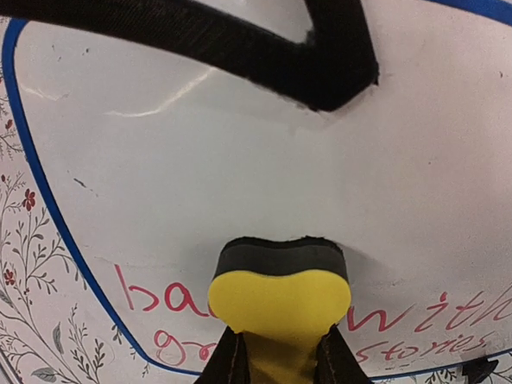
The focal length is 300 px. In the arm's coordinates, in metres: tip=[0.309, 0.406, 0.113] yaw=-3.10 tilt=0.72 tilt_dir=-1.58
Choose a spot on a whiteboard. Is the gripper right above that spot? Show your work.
Whiteboard: pixel (164, 159)
Going straight down, the gripper lands at: (281, 326)
Offset right in the image ~ -0.031 m
Offset up in the image ~ 0.049 m
Image right, in the arm's axes = (cos(yaw), sin(yaw)) = (cos(-3.10), sin(-3.10)) = (-0.999, -0.042)
Image up, in the arm's axes = (-sin(yaw), cos(yaw)) = (0.042, -0.999)
Move = offset right * image right + offset up * image up = -0.031 * (-0.999, -0.042) + 0.049 * (0.042, -0.999) = (0.033, -0.048) m
Goal = tip + move = (0.309, 0.406) + (0.033, -0.048) = (0.342, 0.358) m
Length of the move = sqrt(0.033**2 + (-0.048)**2) = 0.058 m
Lined up (within 0.02 m)? 0.058 >= 0.02, so no
